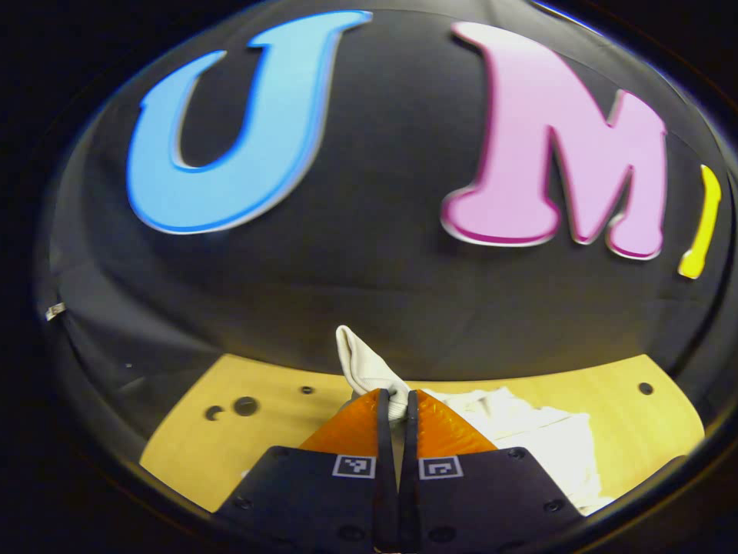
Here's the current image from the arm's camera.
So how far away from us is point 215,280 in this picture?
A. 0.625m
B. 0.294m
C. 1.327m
B

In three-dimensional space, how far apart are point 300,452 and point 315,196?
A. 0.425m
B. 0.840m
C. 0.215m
C

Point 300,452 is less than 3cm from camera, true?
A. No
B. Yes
A

